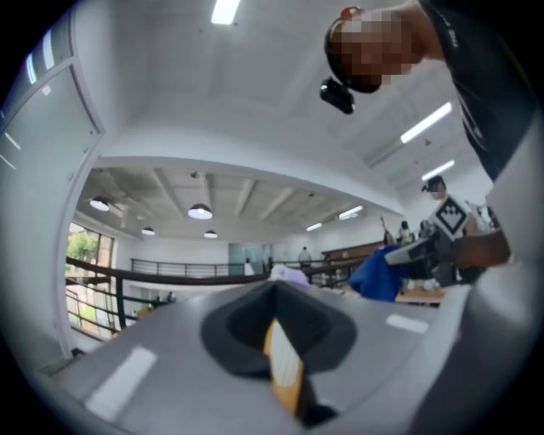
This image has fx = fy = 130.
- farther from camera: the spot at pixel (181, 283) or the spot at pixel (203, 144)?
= spot at pixel (203, 144)
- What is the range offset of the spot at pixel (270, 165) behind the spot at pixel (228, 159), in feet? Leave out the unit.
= 0.7
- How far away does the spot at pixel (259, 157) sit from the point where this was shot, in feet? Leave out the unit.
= 5.1
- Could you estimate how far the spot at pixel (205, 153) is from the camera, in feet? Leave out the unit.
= 4.1
